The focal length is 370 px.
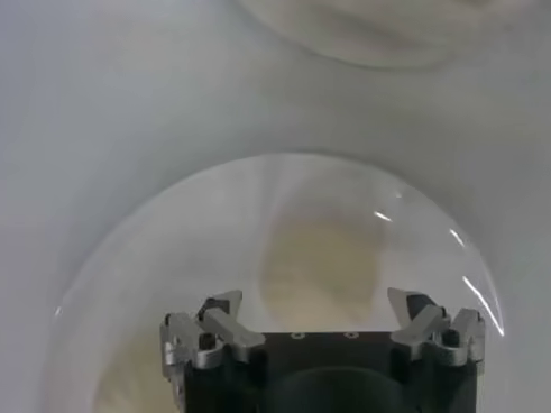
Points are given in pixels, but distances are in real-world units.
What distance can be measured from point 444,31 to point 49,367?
343 mm

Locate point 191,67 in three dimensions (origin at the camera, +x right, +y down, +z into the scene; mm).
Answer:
(-55, -91, 250)

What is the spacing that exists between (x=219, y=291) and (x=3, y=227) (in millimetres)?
138

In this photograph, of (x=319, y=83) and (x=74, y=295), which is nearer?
(x=74, y=295)

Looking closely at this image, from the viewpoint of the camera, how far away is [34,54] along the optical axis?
242 mm

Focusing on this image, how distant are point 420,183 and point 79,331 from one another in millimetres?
244

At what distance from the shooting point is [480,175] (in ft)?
0.879

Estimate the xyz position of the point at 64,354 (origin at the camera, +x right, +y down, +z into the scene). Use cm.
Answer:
(-12.6, 8.8, 22.9)

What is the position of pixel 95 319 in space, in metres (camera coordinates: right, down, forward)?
(-0.109, 0.069, 0.233)

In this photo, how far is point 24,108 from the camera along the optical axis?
242mm

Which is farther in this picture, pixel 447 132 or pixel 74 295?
pixel 447 132

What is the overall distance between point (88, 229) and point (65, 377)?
3.52 inches

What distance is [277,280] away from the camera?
9.84 inches

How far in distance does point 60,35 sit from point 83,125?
2.28 inches

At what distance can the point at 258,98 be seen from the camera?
0.832 feet

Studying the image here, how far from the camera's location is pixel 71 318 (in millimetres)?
229

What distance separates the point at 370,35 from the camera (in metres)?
0.258

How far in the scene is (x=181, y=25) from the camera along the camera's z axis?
0.819ft

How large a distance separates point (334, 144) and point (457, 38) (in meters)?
0.123

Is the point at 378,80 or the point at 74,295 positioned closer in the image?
the point at 74,295

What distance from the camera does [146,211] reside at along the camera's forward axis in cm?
23.2
